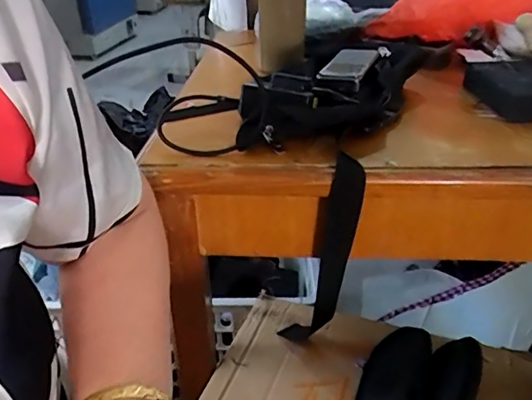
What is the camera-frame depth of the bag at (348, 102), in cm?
58.5
